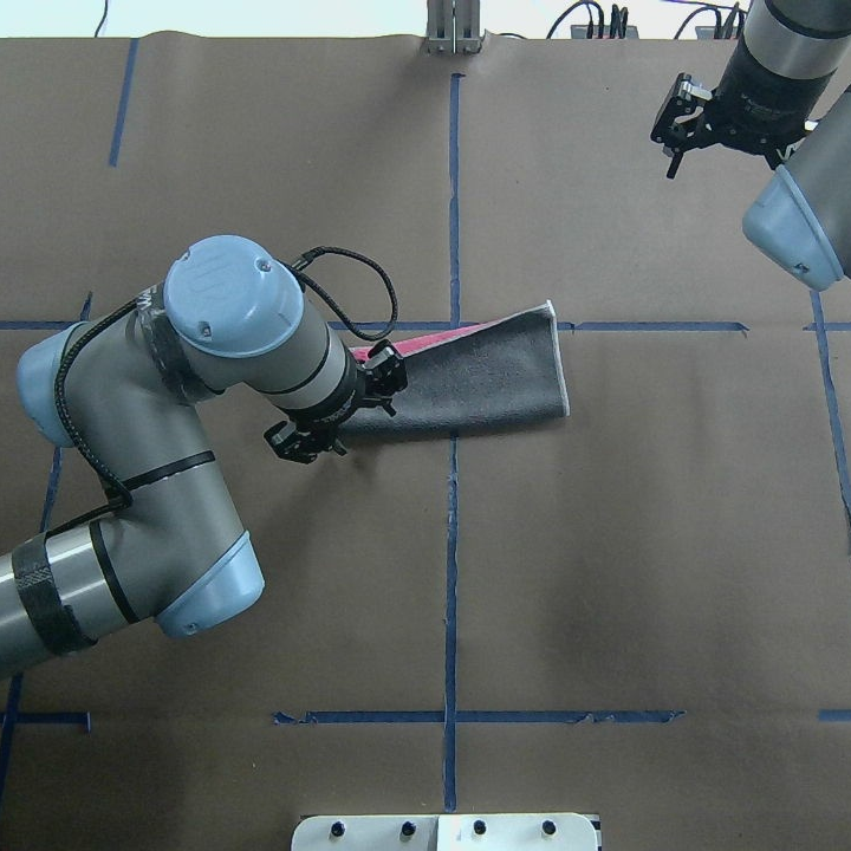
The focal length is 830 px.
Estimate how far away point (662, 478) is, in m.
0.84
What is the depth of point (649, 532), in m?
0.82
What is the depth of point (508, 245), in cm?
93.7
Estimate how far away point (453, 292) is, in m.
0.91
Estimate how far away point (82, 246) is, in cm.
92.8
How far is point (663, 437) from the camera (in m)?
0.85
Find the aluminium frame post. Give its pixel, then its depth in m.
(453, 26), 0.992 m
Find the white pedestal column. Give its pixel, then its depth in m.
(441, 831), 0.686 m
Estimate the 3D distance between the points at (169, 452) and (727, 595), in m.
0.53
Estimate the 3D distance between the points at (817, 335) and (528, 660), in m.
0.47
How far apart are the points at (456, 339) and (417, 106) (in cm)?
32.2
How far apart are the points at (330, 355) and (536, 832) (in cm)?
44.2
